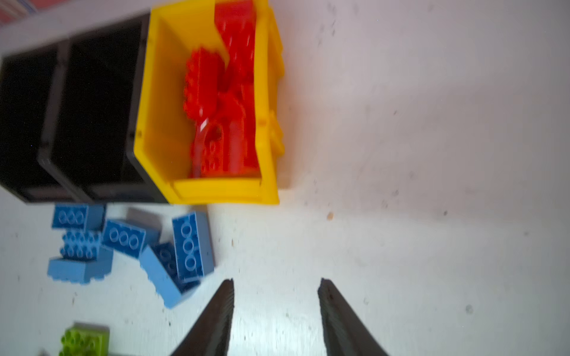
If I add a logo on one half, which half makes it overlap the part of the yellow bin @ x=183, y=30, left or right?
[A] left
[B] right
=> [A]
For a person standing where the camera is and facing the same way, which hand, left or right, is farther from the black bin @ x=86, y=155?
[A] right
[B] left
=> [A]
